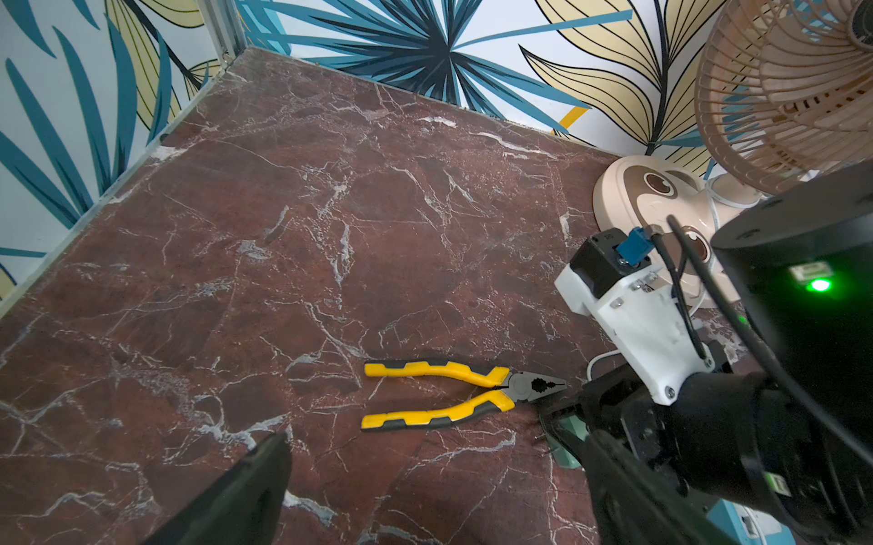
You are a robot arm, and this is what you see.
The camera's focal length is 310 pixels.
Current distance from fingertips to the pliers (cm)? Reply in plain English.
Something like 18.6 cm.
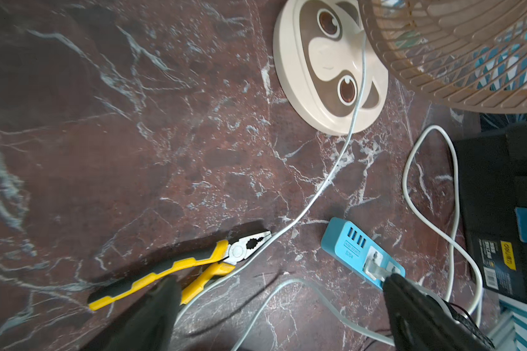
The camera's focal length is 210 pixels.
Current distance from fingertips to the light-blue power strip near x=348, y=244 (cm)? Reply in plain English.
Something like 23.3 cm.
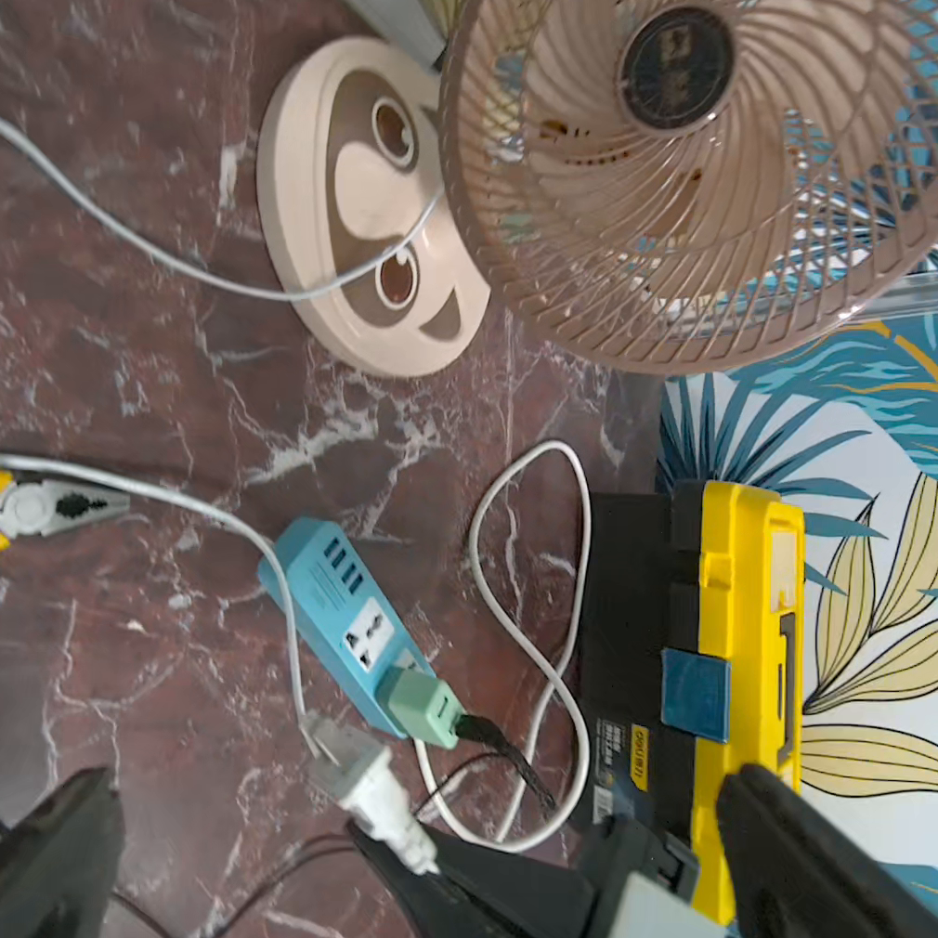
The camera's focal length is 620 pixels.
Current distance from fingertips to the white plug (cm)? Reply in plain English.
Something like 9.5 cm.
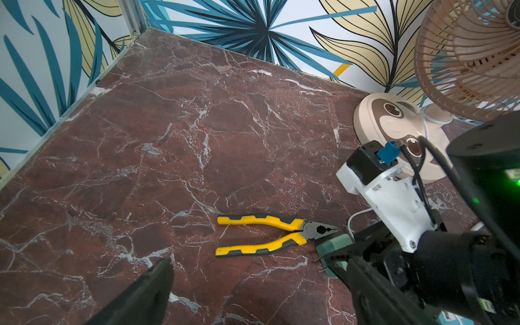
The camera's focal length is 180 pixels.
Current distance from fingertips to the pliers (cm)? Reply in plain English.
Something like 18.3 cm.
